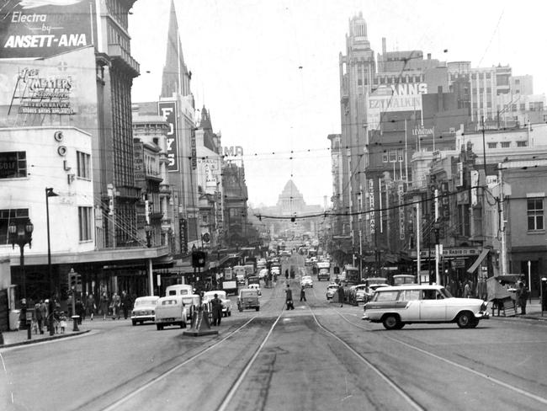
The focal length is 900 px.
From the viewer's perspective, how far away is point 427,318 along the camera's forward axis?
32.7 m

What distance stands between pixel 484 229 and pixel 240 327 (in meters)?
35.0

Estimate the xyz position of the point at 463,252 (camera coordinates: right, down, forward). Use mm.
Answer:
(13380, 3293, 63531)

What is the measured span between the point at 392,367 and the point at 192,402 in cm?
565

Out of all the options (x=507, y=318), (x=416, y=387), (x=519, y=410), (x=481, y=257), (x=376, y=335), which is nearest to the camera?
(x=519, y=410)

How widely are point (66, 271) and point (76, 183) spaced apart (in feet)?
25.5

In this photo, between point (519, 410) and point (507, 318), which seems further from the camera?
point (507, 318)

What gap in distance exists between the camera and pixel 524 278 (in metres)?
60.0

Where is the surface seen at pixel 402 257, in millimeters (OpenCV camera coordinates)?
(11325, 4537, 79000)

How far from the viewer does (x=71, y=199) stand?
67.5 meters

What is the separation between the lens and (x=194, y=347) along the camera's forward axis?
27.8 m

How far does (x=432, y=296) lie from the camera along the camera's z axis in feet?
108

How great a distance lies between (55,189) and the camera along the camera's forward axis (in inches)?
2613

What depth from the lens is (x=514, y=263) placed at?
204ft

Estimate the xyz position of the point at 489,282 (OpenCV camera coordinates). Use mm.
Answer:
(10226, 3648, 42688)

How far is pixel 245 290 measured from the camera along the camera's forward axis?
69.4 meters

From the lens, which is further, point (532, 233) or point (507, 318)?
point (532, 233)

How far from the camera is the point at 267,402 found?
14.5 m

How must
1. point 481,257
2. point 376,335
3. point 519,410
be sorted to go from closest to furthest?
1. point 519,410
2. point 376,335
3. point 481,257

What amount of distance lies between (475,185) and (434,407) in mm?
58518

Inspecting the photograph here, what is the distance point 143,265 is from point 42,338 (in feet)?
104

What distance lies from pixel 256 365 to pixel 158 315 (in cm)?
2190
